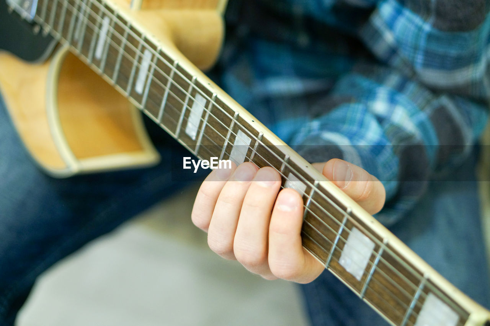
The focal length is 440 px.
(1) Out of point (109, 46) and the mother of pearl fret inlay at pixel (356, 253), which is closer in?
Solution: the mother of pearl fret inlay at pixel (356, 253)
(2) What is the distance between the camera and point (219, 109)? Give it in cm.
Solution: 34.3 cm
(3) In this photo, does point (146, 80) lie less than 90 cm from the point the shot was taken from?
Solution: yes
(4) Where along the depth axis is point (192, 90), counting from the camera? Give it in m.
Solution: 0.357 m
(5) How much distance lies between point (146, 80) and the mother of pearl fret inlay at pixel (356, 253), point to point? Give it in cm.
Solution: 23.7 cm
